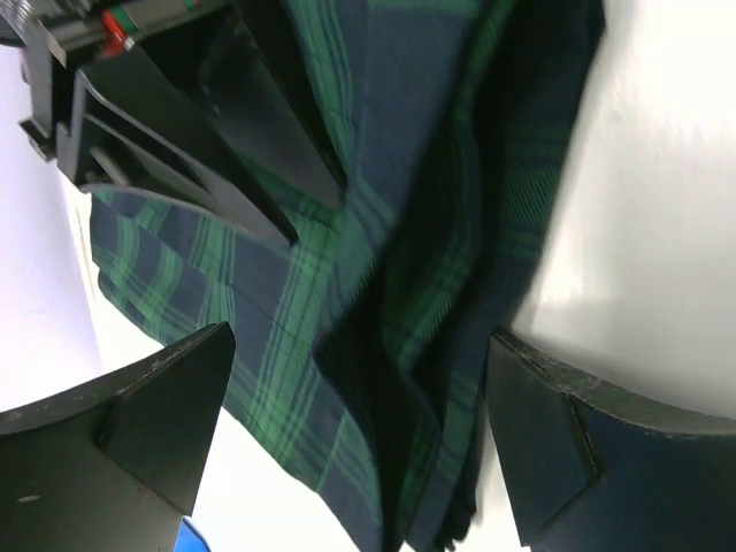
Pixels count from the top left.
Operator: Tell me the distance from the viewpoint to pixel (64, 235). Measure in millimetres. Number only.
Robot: 648
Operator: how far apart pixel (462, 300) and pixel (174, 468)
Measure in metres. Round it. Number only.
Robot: 0.09
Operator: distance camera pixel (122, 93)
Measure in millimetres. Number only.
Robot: 137
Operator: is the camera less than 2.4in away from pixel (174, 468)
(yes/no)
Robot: No
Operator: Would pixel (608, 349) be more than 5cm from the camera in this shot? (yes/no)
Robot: Yes
